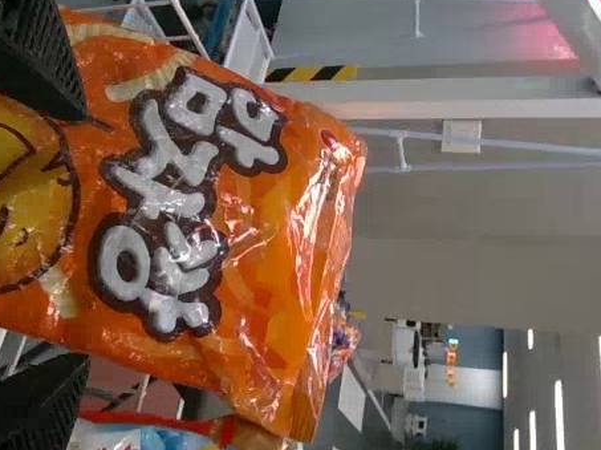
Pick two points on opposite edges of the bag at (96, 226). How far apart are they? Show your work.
Physical size ~ 13.4 cm
Edge pixels: (52, 340), (166, 46)
Size in the image = sqrt((166 - 52)**2 + (340 - 46)**2) = 315 px
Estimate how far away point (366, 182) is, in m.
1.668
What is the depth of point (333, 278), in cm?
24.6
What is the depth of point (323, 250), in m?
0.241
